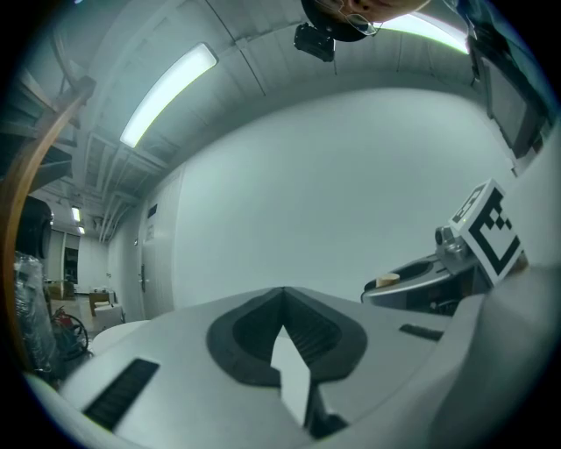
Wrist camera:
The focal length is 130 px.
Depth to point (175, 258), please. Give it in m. 0.693 metres
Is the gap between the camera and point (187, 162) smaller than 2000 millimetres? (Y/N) Y
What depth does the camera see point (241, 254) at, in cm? 53.9 centimetres
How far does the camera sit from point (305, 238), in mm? 464 millimetres
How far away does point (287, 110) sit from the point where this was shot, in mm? 621 millimetres
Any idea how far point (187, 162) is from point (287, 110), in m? 0.830 metres
